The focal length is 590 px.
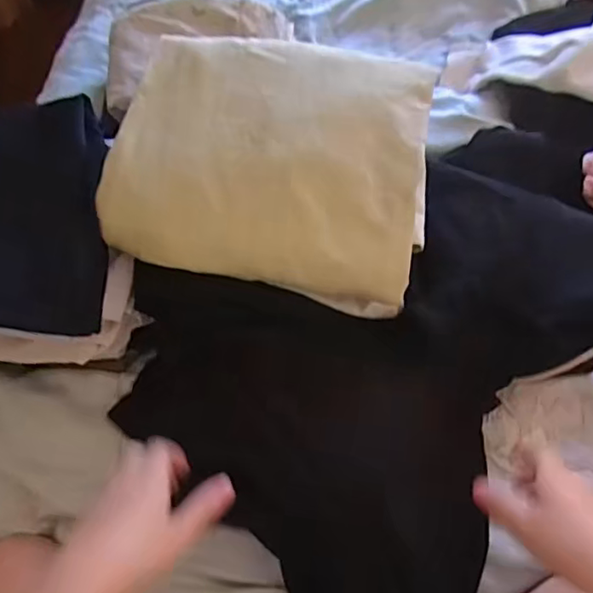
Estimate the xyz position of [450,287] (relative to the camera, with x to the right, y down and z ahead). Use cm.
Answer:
(14.6, -0.8, 56.4)

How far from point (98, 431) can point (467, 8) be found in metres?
0.804

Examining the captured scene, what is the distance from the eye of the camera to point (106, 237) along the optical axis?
1.763 ft

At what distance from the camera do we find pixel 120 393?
590mm

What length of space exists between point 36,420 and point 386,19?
760 mm

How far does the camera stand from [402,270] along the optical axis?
534 millimetres

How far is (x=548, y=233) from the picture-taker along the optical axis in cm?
61.6

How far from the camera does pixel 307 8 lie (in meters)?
0.925

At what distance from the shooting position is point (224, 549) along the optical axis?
1.661 ft

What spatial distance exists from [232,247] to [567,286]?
13.21 inches

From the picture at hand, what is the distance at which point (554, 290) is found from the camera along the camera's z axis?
1.945 feet

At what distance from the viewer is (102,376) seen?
0.598 metres

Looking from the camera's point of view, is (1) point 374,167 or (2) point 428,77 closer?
(1) point 374,167

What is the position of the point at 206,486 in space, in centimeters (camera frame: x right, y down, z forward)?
(-6.1, 13.0, 40.6)

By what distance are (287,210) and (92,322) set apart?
0.664ft

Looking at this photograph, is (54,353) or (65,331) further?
(54,353)

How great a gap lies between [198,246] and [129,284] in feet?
0.326

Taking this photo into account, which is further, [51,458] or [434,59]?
[434,59]

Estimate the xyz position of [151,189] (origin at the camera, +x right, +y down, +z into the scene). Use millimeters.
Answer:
(-128, -95, 525)

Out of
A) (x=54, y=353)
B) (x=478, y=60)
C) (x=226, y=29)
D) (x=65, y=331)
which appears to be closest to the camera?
(x=65, y=331)

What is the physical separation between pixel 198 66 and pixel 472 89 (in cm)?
42.5

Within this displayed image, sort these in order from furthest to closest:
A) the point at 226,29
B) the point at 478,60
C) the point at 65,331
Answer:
the point at 478,60
the point at 226,29
the point at 65,331

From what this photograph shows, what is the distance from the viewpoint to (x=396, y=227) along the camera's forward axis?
0.530 metres
